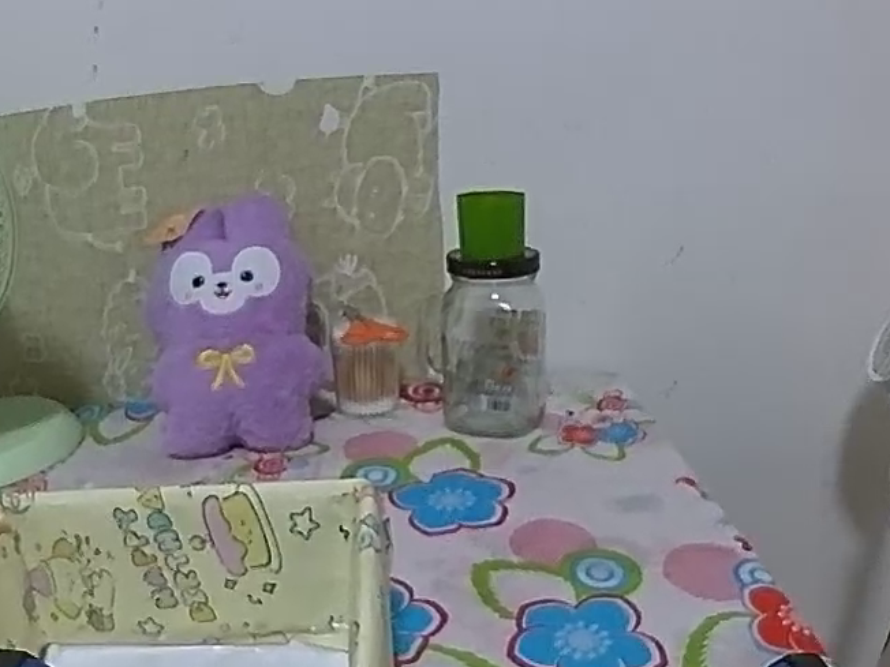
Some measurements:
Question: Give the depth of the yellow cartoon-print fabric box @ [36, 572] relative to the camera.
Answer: 39.7 centimetres.

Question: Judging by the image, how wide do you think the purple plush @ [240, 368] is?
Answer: 12.3 centimetres.

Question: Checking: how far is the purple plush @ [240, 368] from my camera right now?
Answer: 64.2 centimetres.

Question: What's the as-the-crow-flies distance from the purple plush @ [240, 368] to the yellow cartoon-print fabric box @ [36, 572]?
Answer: 27.9 centimetres.

